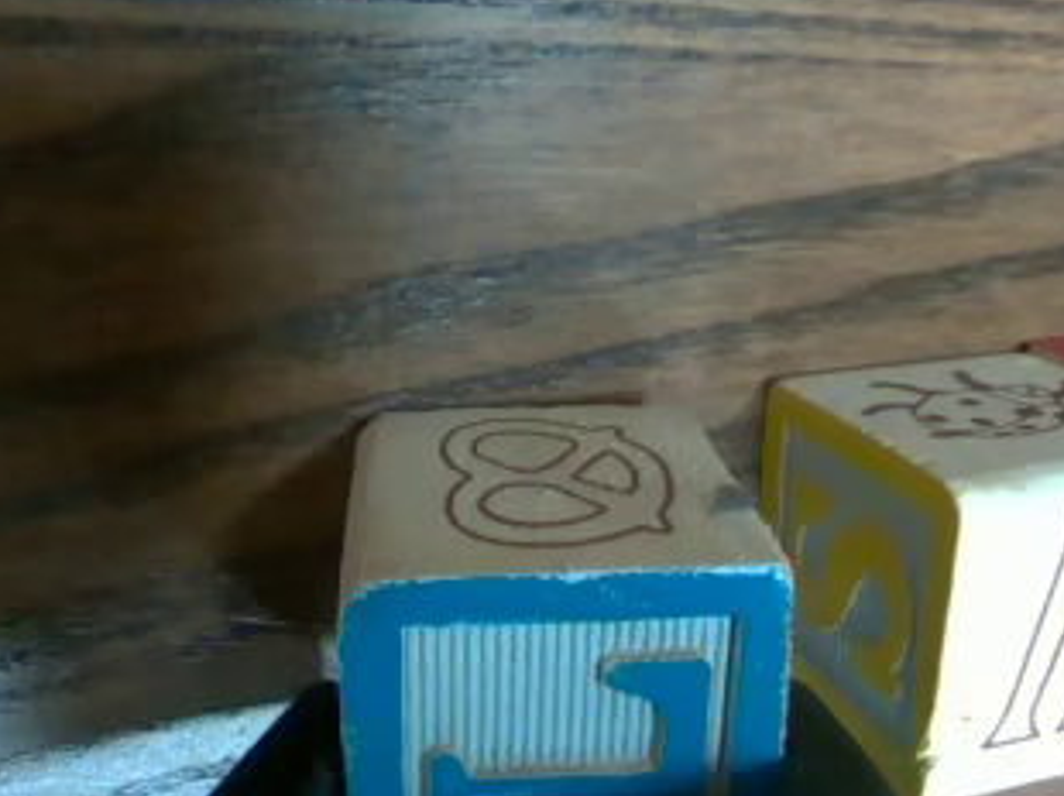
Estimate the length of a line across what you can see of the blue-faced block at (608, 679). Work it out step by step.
Actual span ≈ 3.0 cm
Endpoints: (344, 679), (787, 679)
Span in pixels = 787 − 344 = 443 px
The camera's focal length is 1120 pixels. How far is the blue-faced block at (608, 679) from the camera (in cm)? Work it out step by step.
Distance from the camera = focal length × actual span / span in pixels = 1120 × 3.0 / 443 = 7.6 cm
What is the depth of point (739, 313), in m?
0.107
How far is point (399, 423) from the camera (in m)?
0.097
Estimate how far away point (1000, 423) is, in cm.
9.7
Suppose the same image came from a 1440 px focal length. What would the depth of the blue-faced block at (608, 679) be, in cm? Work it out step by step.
Distance from the camera = focal length × actual span / span in pixels = 1440 × 3.0 / 443 = 9.8 cm
